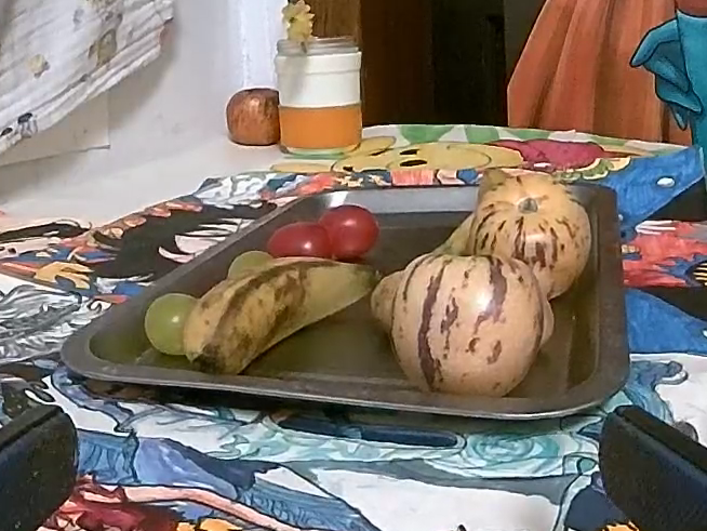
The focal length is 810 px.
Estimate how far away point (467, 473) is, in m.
0.218
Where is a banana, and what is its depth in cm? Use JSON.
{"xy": [259, 309], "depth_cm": 29.6}
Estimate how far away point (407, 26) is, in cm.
93.9
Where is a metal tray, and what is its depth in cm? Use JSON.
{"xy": [325, 353], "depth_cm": 31.1}
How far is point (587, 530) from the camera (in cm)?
18.6
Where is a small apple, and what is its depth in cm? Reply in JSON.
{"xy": [253, 114], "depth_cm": 81.5}
